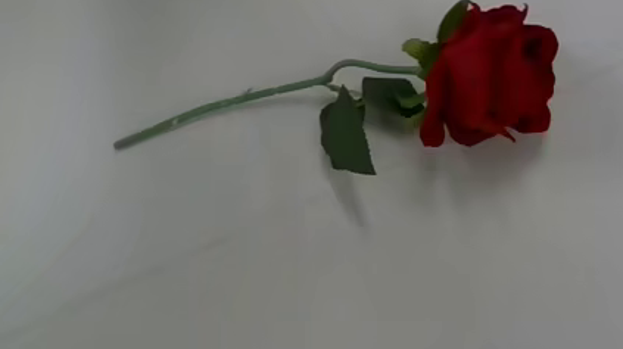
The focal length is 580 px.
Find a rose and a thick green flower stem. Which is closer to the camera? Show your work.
Rose: at (497, 71), depth: about 28.6 cm
Thick green flower stem: at (330, 75), depth: about 39.4 cm
Comparison: 28.6 < 39.4
Closer to the camera: rose
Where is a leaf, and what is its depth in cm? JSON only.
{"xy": [345, 140], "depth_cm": 34.8}
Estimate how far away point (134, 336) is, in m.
0.358
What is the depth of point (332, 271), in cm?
34.0
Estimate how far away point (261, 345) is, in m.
0.334
